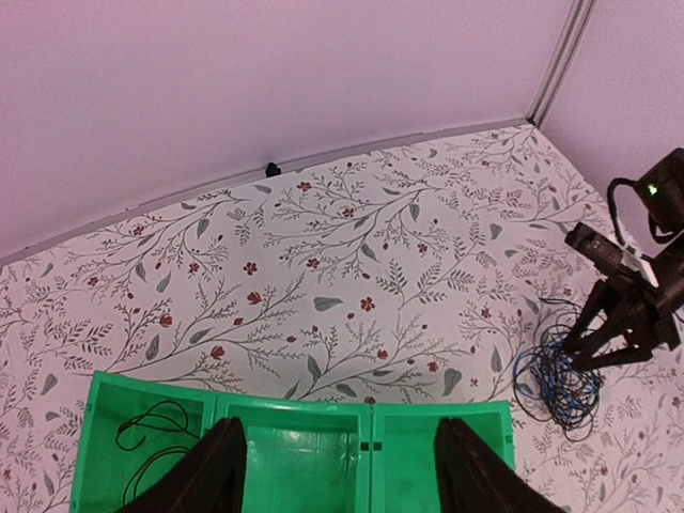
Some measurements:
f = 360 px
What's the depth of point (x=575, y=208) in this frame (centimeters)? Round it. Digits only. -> 51
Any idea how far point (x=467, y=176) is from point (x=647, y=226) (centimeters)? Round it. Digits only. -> 36
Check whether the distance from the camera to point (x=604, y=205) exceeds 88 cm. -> No
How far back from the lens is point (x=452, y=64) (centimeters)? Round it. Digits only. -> 50
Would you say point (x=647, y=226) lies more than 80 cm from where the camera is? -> No
